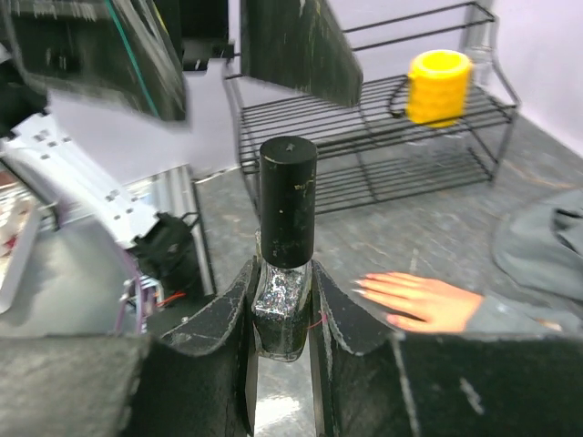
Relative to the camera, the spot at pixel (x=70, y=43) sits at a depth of five inches.
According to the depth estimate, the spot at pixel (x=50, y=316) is twenty-four inches from the camera.
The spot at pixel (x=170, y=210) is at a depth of twenty-nine inches.
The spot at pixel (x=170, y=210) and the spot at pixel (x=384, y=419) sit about thirty inches from each other.
